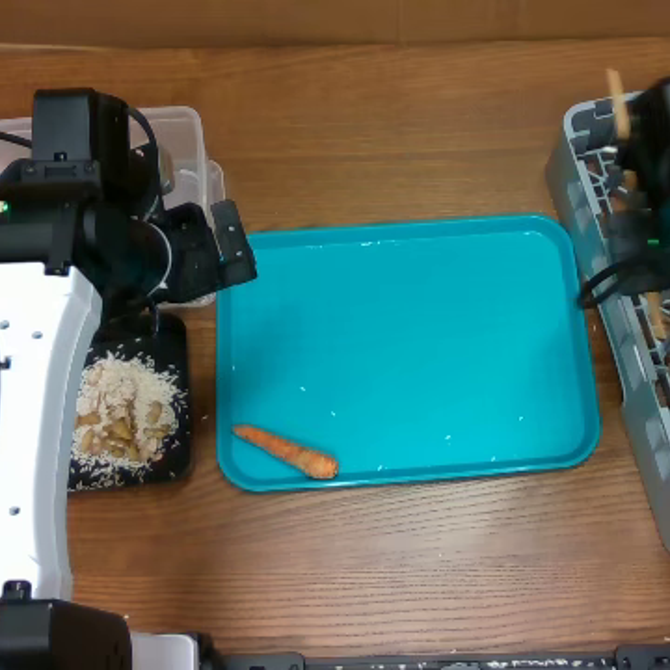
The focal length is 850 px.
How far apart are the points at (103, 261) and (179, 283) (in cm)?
14.1
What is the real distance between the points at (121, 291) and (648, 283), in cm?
40.1
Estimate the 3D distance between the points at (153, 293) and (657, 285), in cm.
39.1
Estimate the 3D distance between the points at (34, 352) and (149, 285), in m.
0.182
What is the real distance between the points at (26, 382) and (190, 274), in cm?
22.3
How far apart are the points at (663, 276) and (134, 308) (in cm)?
41.4
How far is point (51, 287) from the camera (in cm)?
45.5
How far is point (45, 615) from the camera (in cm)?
38.8
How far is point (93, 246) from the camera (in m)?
0.488
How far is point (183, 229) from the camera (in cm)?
64.8
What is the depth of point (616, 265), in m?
0.677
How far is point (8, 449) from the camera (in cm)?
42.2
